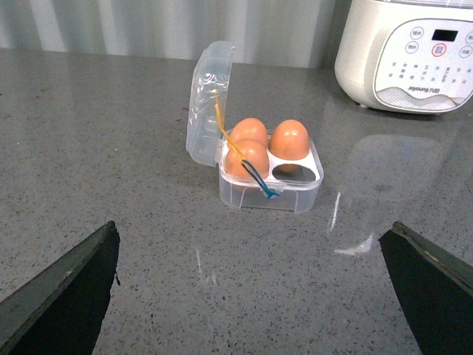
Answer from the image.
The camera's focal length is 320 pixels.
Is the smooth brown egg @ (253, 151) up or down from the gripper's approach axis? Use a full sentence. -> In the gripper's frame, the vertical direction toward the smooth brown egg @ (253, 151) is down.
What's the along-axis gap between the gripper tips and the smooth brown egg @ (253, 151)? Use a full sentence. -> Measured along the approach axis, the fingertips are short of the smooth brown egg @ (253, 151) by 18.4 centimetres.
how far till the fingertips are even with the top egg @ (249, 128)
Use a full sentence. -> The top egg @ (249, 128) lies ahead of the gripper tips, along the gripper axis, by 22.7 centimetres.
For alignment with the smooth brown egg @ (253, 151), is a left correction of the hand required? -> No.
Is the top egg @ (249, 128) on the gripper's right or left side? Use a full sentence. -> Horizontally, the top egg @ (249, 128) is offset from the gripper to the right.
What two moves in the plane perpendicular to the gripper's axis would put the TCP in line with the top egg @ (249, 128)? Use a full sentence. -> The sideways and vertical offset from the gripper's axis to the top egg @ (249, 128) is 2.1 centimetres right and 6.3 centimetres down.
